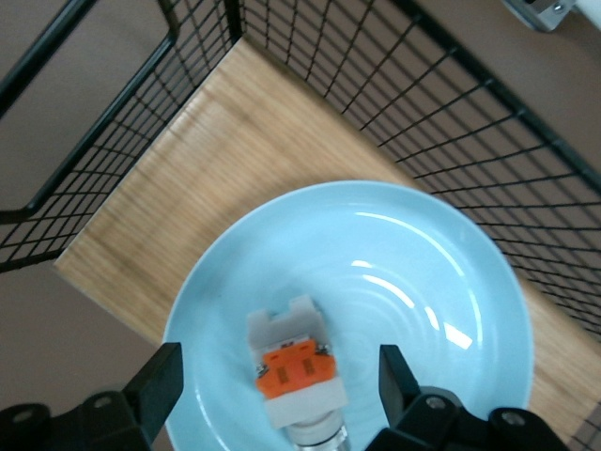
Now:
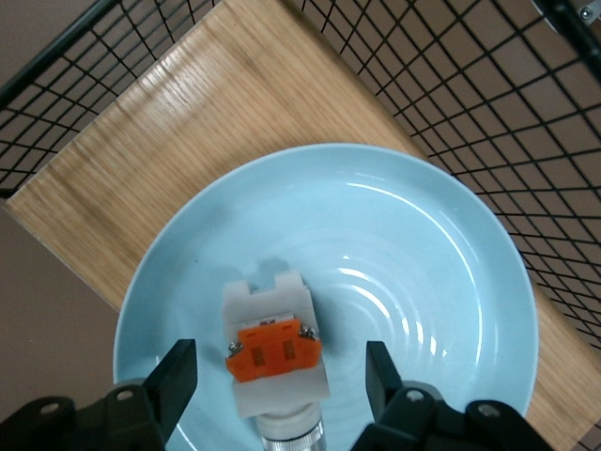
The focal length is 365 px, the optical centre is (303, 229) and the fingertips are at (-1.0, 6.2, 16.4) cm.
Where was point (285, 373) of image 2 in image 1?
[307, 387]
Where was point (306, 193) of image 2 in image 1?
[310, 226]
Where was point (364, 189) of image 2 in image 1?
[362, 216]
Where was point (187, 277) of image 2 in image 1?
[214, 311]
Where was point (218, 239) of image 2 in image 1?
[237, 275]
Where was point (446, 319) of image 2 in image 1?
[447, 322]
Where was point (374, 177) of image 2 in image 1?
[370, 205]
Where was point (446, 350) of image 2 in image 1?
[450, 350]
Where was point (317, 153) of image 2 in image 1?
[318, 192]
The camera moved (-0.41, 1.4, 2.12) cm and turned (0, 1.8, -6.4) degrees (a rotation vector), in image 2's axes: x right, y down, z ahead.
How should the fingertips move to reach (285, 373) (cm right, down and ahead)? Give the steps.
Same point in image 1: (307, 387)
Lens distortion: small
With the camera's turn undone = (307, 387) rotated by (0, -1.8, 6.4) degrees = (278, 386)
Parallax in y = 386 - 373 = 13 px
Pixels from centre = 386 - 229 = 157 px
Depth = (focal length * move down - pixels from centre * move ahead) / parallax = (365 * 1.4 - 157 * 2.12) / 13 = (511 - 332.84) / 13 = 178.16 / 13 = 13.7 cm
Right of the camera = (x - centre x) * depth / focal length = (285 - 303) * 13.7 / 365 = -0.7 cm
Down from the camera = (y - centre y) * depth / focal length = (373 - 229) * 13.7 / 365 = 5.4 cm
From the fingertips = (right, down, depth) - fingertips = (-0.7, 5.4, 13.7) - (-1.0, 6.2, 16.4) = (0.3, -0.8, -2.7) cm
Between the fingers? maybe
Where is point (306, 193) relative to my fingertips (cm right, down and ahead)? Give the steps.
Same point in image 1: (310, 226)
Lens distortion: small
With the camera's turn undone = (310, 226) rotated by (0, -1.8, 6.4) degrees = (299, 226)
Parallax in y = 226 - 193 = 33 px
Pixels from centre = 226 - 229 = -3 px
Depth = (focal length * move down - pixels from centre * move ahead) / parallax = (365 * 1.4 - (-3) * 2.12) / 33 = (511 - (-6.36)) / 33 = 517.36 / 33 = 15.7 cm
Right of the camera = (x - centre x) * depth / focal length = (306 - 303) * 15.7 / 365 = 0.1 cm
Down from the camera = (y - centre y) * depth / focal length = (193 - 229) * 15.7 / 365 = -1.5 cm
From the fingertips = (right, down, depth) - fingertips = (0.1, -1.5, 15.7) - (-1.0, 6.2, 16.4) = (1.1, -7.7, -0.7) cm
Between the fingers? no
